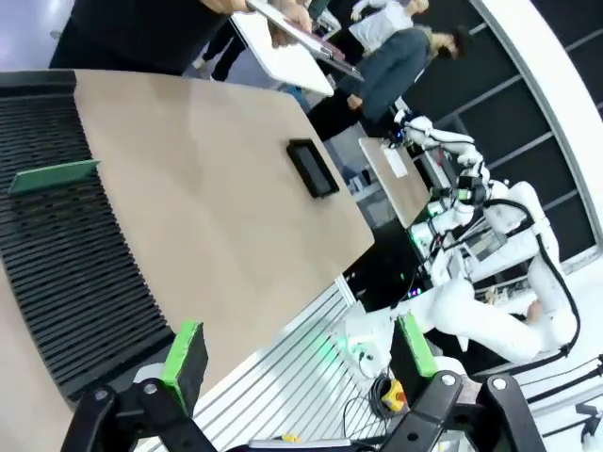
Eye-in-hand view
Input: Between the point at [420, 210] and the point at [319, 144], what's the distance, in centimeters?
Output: 152.6 centimeters
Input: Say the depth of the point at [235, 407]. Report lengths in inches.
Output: 25.1 inches
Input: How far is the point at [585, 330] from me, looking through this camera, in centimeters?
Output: 276.5 centimeters
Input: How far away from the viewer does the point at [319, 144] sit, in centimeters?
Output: 113.7 centimeters
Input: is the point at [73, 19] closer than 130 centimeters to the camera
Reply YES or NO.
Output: YES
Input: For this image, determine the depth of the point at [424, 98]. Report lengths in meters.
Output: 4.439 meters
